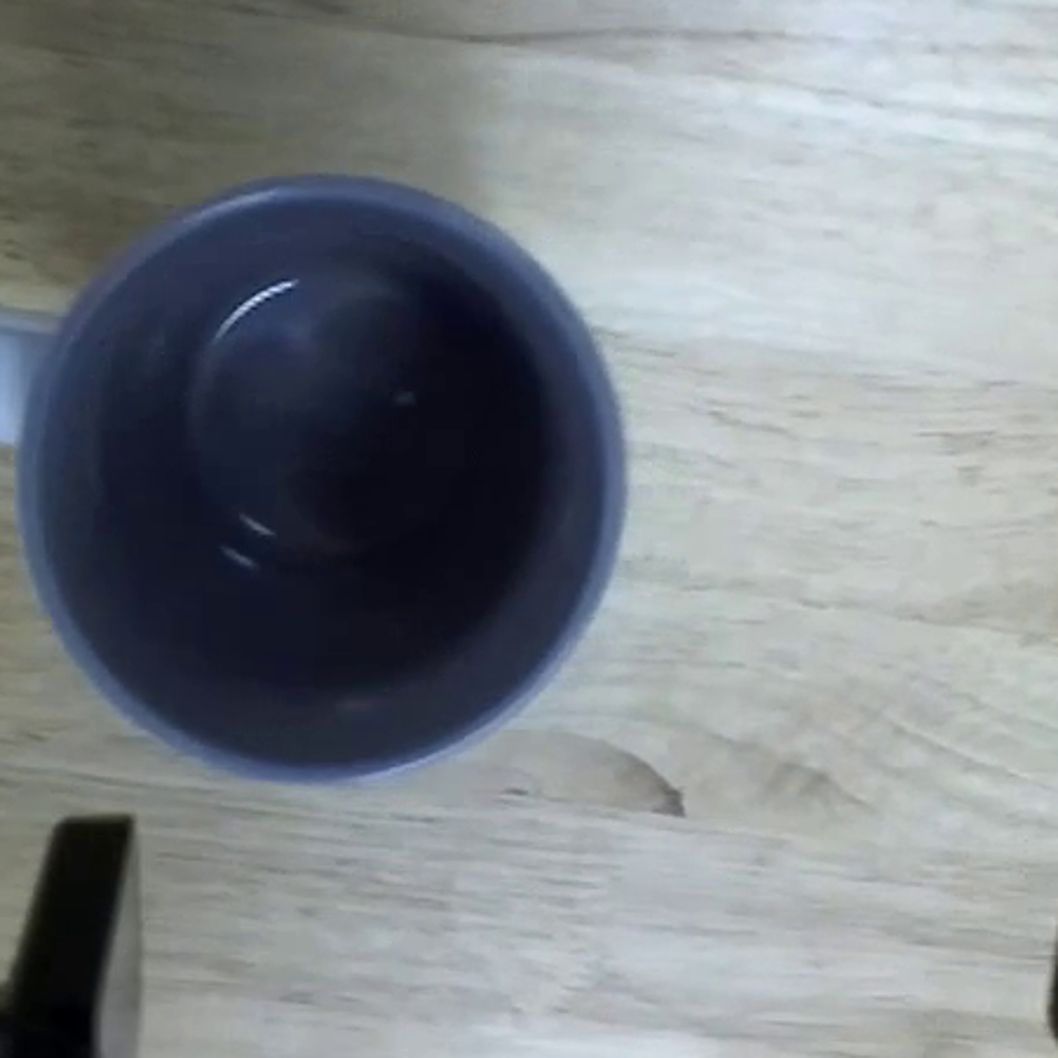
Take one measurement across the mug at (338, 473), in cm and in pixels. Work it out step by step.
Actual span ≈ 8.5 cm
Edge pixels: (27, 561), (614, 395)
Apparent span = √((614 − 27)² + (561 − 395)²) = 610 px
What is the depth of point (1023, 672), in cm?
37.1
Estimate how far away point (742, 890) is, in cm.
38.5
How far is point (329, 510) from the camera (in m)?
0.364
